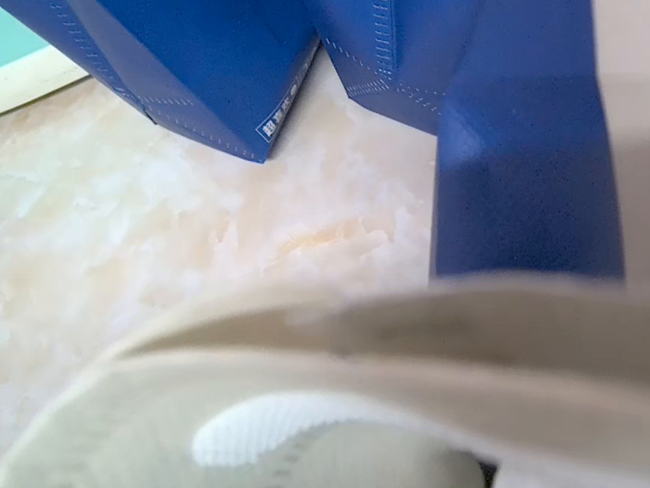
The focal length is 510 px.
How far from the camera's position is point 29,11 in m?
0.231

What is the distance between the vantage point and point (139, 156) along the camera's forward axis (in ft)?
1.323

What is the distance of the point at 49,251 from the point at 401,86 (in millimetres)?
263

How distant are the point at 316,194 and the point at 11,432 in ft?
0.678

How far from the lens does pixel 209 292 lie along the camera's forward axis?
0.336 meters

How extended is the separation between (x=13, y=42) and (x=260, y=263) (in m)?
0.230

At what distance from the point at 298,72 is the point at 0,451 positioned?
0.257 m

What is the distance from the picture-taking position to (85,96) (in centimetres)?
44.9

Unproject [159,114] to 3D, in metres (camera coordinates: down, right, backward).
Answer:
(-0.063, -0.078, -0.293)

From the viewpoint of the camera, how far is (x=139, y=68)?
0.248m

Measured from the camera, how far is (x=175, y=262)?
35.5 cm

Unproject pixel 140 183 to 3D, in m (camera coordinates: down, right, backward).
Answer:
(-0.039, -0.114, -0.392)

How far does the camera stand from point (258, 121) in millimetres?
306

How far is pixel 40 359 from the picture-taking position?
0.367 metres

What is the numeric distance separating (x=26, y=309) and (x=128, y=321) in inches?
2.90

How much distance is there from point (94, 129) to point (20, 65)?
59mm

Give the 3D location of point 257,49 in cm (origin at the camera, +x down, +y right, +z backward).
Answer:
(-9.5, -3.1, -28.2)

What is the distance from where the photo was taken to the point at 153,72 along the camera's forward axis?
251 millimetres
